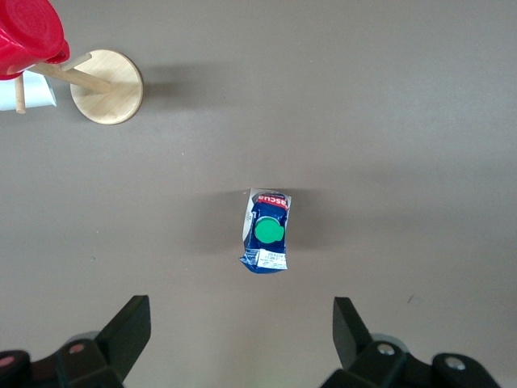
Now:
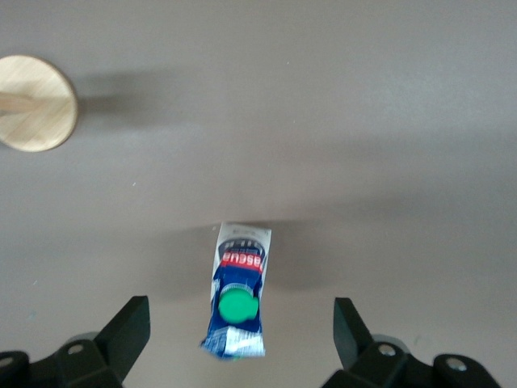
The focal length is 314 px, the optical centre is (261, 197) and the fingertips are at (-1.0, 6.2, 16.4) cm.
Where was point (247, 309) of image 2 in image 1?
[276, 232]
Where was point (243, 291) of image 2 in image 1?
[273, 220]
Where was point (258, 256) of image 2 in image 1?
[284, 200]
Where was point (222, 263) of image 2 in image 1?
[258, 201]
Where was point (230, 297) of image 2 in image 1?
[263, 223]
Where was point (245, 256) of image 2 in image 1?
[274, 198]
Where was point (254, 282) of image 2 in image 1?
[281, 216]
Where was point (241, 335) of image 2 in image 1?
[269, 255]
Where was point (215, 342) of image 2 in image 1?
[250, 257]
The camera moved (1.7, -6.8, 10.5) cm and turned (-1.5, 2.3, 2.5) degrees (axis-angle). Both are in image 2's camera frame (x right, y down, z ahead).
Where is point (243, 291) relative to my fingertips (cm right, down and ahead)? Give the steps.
Same point in image 1: (273, 220)
Lens distortion: small
Corrected for the turn = (273, 220) rotated by (1.5, -2.3, -2.5) degrees = (261, 211)
Parallax in y = 211 − 291 = -80 px
Pixels from centre = 211 − 197 = 14 px
Depth = (focal length × move down − pixels from centre × move ahead) / parallax = (314 × (-6.8) − 14 × 10.5) / (-80) = (-2135.2 − 147) / (-80) = -2282.2 / (-80) = 28.5 cm
Right of the camera = (x − centre x) × depth / focal length = (243 − 261) × 28.5 / 314 = -1.6 cm
Down from the camera = (y − centre y) × depth / focal length = (291 − 197) × 28.5 / 314 = 8.5 cm
Offset = (right, down, depth) − fingertips = (-1.6, 8.5, 28.5) − (-1.0, 6.2, 16.4) = (-0.6, 2.3, 12.1) cm
Would closing now pinch that exact spot? no
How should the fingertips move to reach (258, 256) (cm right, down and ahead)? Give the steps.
Same point in image 1: (284, 200)
Lens distortion: small
Corrected for the turn = (284, 200) rotated by (1.5, -2.3, -2.5) degrees = (271, 191)
Parallax in y = 191 − 256 = -65 px
Pixels from centre = 191 − 197 = -6 px
Depth = (focal length × move down − pixels from centre × move ahead) / parallax = (314 × (-6.8) − (-6) × 10.5) / (-65) = (-2135.2 − (-63)) / (-65) = -2072.2 / (-65) = 31.9 cm
Right of the camera = (x − centre x) × depth / focal length = (258 − 261) × 31.9 / 314 = -0.3 cm
Down from the camera = (y − centre y) × depth / focal length = (256 − 197) × 31.9 / 314 = 6.0 cm
Offset = (right, down, depth) − fingertips = (-0.3, 6.0, 31.9) − (-1.0, 6.2, 16.4) = (0.7, -0.2, 15.5) cm
Would closing now pinch that exact spot? no
